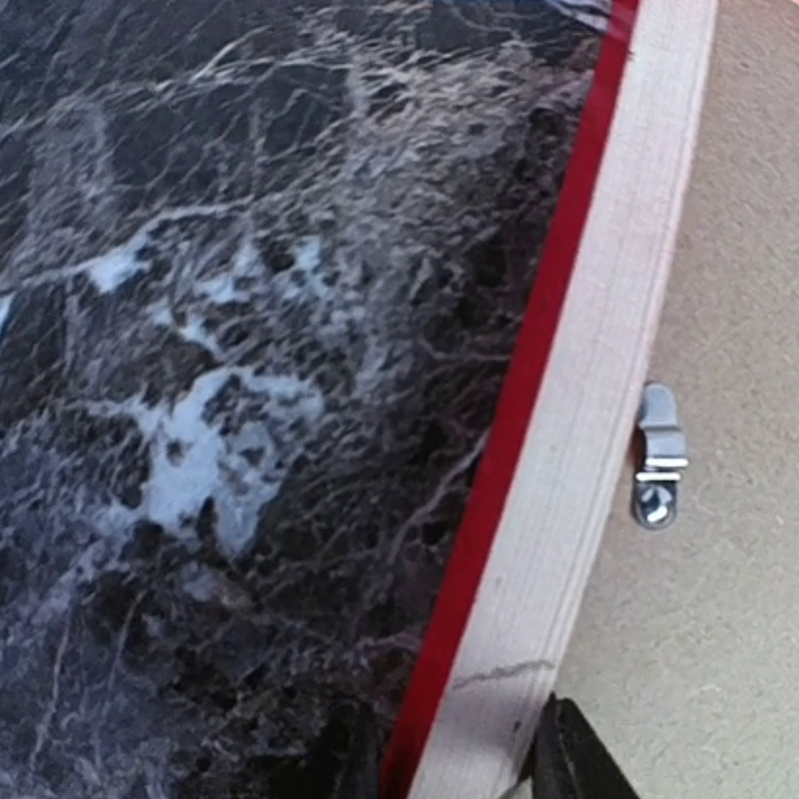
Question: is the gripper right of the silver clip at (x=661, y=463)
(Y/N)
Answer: N.

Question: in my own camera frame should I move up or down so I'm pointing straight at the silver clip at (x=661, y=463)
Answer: Up.

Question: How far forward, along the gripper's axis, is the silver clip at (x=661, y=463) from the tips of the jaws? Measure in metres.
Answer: About 0.024 metres.

